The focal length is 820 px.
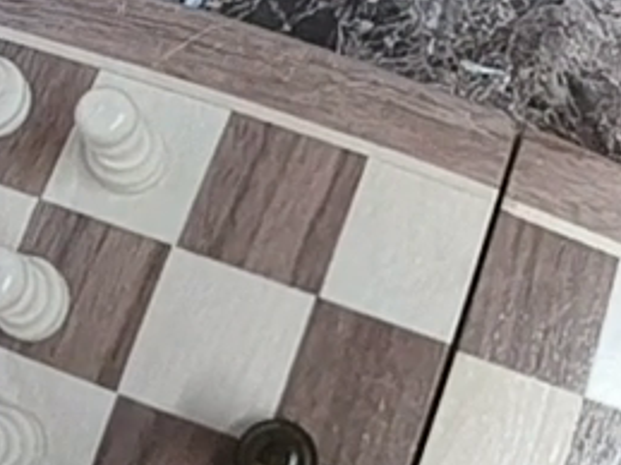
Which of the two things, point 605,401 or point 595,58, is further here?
point 595,58

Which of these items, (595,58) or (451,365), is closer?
(451,365)

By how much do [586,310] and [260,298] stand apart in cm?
6.6

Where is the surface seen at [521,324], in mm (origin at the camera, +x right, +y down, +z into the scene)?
(42, 18, 159)

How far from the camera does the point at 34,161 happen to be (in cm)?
16.3

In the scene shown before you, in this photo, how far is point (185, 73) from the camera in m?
0.170

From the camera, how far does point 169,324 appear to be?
15.6cm

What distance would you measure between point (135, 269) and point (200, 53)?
48mm

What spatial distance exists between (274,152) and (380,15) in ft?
0.200

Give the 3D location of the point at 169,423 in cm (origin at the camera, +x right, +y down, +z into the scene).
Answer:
(-2.7, 3.6, 15.1)

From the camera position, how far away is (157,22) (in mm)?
173

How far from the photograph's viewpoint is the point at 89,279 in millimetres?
157

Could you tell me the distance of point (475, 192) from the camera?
6.54 inches

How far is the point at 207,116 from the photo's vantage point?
0.549ft

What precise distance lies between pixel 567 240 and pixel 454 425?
0.045 metres

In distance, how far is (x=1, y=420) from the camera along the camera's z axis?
0.139 m

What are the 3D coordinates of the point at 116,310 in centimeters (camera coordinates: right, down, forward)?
(-3.8, 1.5, 15.6)

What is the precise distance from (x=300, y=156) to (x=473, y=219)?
1.45 inches

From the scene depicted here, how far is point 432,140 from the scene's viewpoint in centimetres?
16.9

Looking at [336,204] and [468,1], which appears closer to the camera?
[336,204]

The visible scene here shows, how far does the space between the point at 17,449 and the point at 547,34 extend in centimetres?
16.2
